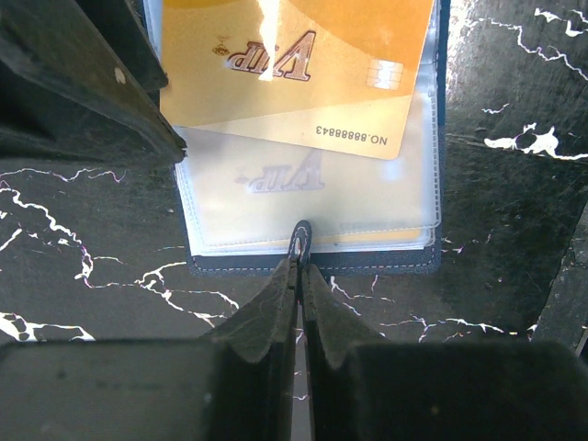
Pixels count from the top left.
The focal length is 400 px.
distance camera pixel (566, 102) 13.8 cm.
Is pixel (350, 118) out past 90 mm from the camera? Yes.
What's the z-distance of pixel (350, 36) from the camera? 12.6 cm.
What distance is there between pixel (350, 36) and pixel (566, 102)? 8.2 cm.
